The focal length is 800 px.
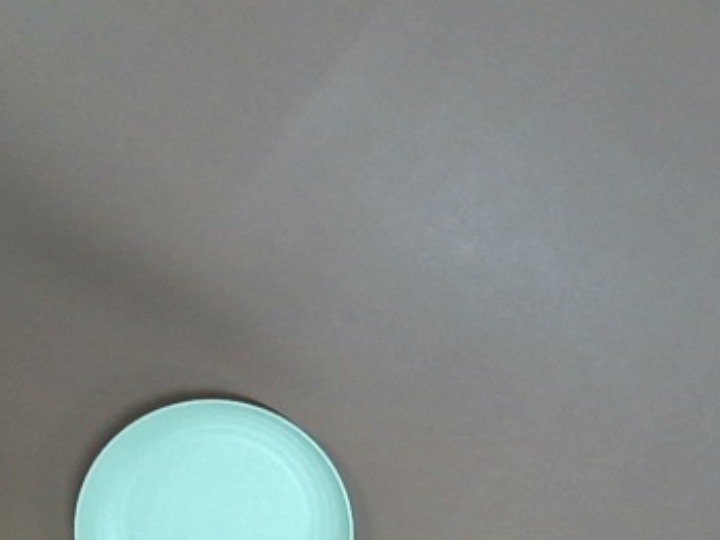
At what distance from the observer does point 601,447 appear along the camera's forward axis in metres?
0.66

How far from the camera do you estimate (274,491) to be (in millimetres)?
645

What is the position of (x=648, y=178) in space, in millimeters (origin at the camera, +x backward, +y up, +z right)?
(-641, 71, 228)

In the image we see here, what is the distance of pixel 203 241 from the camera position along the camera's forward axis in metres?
0.63

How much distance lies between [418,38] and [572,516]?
40.7 centimetres

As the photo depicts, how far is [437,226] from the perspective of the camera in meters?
0.64

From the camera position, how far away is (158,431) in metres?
0.63

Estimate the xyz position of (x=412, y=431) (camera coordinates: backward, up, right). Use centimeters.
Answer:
(-65.1, -13.3, 4.3)

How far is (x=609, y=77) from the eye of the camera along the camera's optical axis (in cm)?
63.3

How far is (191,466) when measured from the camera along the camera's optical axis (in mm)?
640

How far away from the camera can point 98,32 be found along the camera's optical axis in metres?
0.62

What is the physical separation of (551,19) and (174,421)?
16.91 inches

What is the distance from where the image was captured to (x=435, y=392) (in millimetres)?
649

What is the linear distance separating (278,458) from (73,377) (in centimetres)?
17.8

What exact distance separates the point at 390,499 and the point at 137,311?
25.7cm

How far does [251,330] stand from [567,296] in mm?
256

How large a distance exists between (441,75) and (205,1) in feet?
0.62

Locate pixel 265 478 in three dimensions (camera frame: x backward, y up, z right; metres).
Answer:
(-0.644, -0.171, -0.077)
